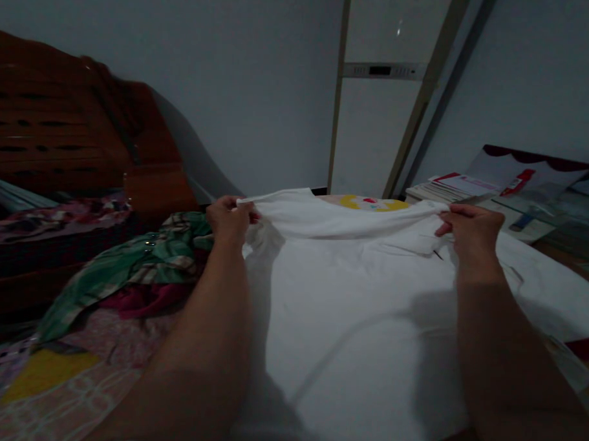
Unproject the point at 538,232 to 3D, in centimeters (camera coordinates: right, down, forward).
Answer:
(89.4, 5.3, 58.6)

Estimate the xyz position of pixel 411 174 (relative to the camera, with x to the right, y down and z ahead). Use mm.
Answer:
(829, -435, 1350)

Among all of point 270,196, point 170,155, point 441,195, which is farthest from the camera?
point 170,155

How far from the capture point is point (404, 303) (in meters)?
0.290

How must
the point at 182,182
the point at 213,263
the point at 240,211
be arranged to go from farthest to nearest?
1. the point at 182,182
2. the point at 240,211
3. the point at 213,263

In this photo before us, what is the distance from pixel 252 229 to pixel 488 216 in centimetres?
41.7

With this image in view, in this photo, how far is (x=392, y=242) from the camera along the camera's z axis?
0.402 m

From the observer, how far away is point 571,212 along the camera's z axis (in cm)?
48.6

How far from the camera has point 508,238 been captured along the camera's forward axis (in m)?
0.350

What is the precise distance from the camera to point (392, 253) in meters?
0.395

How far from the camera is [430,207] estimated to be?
1.041 ft

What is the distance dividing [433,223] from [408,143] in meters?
0.971

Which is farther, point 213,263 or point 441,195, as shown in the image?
point 441,195

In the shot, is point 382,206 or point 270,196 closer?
point 270,196

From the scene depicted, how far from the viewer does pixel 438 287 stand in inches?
11.95

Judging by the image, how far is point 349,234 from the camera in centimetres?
40.7

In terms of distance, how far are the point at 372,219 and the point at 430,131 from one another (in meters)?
1.256

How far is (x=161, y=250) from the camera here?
13.79 inches

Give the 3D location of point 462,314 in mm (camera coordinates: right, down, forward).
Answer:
(216, 162, 218)

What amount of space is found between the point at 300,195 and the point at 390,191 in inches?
39.77

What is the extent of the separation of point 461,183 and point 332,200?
62.3cm

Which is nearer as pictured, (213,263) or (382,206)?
(213,263)

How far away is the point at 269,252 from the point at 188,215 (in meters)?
0.177
